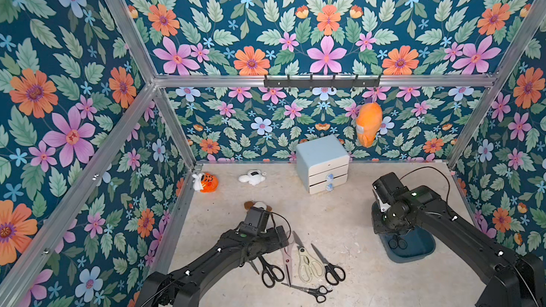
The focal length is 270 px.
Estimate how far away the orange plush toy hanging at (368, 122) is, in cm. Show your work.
Physical size ~ 14.8 cm
Endpoints: (359, 140), (377, 104)
Apparent size = sqrt((377 - 359)**2 + (140 - 104)**2) = 40 px
Distance from the camera = focal length * physical size / apparent size = 270 * 14.8 / 40 = 99.9 cm
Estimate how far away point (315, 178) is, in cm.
104.3
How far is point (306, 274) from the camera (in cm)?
90.3
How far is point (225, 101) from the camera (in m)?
1.037
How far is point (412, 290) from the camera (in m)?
0.875
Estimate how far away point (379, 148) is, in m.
1.218
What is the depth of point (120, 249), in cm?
83.1
